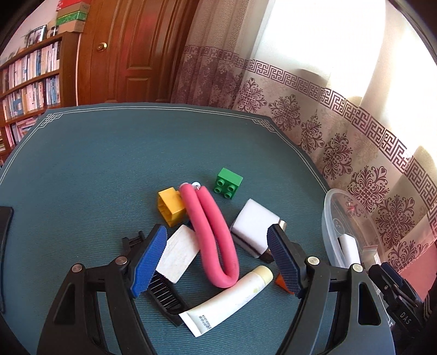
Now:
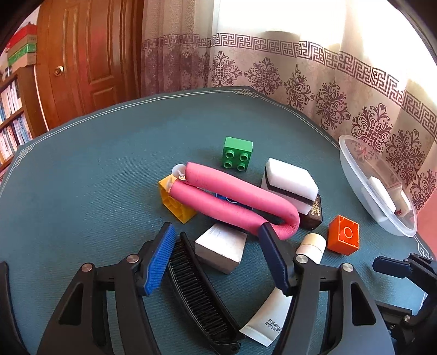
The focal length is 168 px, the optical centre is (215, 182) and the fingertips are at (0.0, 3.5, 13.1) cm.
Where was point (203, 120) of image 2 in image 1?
[214, 142]
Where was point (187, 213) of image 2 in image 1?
[174, 220]
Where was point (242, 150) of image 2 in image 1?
[231, 182]
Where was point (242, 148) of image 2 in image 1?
[232, 181]
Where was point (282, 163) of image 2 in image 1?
[256, 208]
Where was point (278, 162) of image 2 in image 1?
[254, 206]
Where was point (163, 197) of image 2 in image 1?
[159, 203]
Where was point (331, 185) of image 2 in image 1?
[304, 232]
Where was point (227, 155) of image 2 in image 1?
[218, 183]
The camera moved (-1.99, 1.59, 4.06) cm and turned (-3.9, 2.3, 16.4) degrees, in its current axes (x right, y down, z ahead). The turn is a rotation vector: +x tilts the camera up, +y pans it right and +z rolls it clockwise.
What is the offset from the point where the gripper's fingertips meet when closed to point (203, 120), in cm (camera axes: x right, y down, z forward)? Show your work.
Match in image 1: (214, 142)
Lens distortion: too large to triangulate
Estimated depth ≈ 29.0 cm
Right of the camera ≈ -2.3 cm
Down from the camera ≈ -11.3 cm
Offset = (right, down, depth) − fingertips = (-2.3, -11.3, 29.0) − (0.0, 3.5, 13.1) = (-2.3, -14.8, 15.9) cm
Is that point where the fingertips would close? no
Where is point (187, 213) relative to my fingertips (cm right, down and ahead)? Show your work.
Match in image 1: (174, 220)
Lens distortion: small
With the camera's turn undone = (174, 220) rotated by (3.9, -2.3, -16.4) degrees = (178, 219)
Parallax in x = 178 − 187 = -9 px, too small to triangulate
Estimated depth ≈ 14.1 cm
Right of the camera ≈ -2.5 cm
Down from the camera ≈ 2.7 cm
Offset = (right, down, depth) − fingertips = (-2.5, 2.7, 14.1) − (0.0, 3.5, 13.1) = (-2.5, -0.8, 1.0) cm
Is that point where the fingertips would close? maybe
